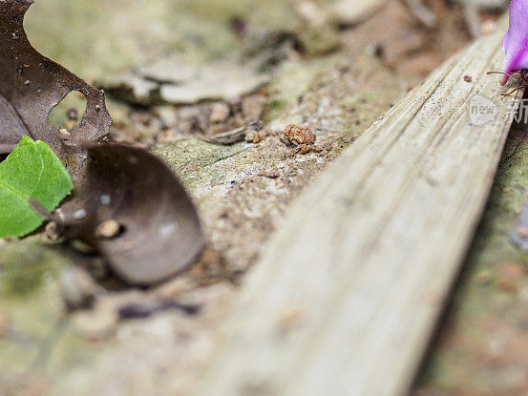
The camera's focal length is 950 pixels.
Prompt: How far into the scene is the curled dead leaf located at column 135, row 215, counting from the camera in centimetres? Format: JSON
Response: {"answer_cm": 8}

